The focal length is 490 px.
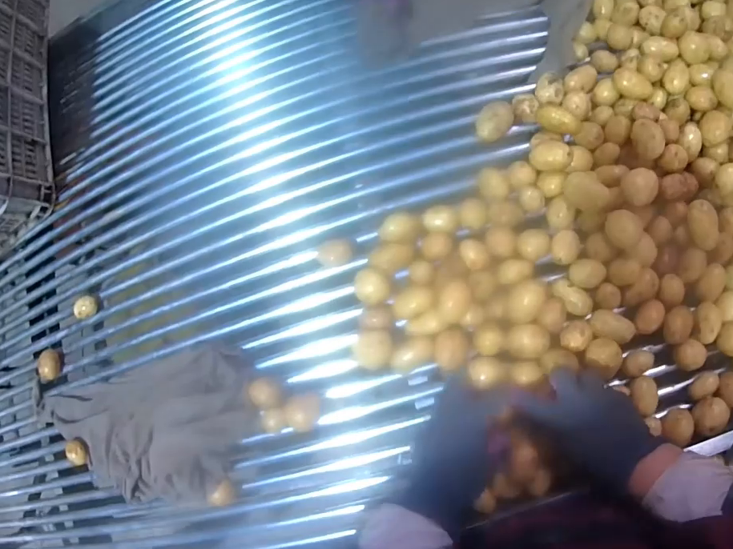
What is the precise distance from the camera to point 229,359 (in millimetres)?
590

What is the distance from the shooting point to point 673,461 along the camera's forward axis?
34.0cm

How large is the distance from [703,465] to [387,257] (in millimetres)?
394

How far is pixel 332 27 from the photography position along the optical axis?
26.10 inches

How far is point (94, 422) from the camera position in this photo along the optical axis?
0.63 metres

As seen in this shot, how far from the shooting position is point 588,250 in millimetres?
512

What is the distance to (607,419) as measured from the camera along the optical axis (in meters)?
0.39

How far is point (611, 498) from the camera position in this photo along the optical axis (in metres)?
0.37

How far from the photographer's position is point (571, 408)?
415 mm

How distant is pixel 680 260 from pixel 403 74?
0.42 meters

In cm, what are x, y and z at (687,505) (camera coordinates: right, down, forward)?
(25.4, 19.0, 30.6)

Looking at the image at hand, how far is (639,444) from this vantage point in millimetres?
364

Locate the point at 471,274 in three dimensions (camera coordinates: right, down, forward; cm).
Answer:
(11.4, -0.1, 52.7)

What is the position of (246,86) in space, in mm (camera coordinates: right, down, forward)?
(-188, -274, 679)
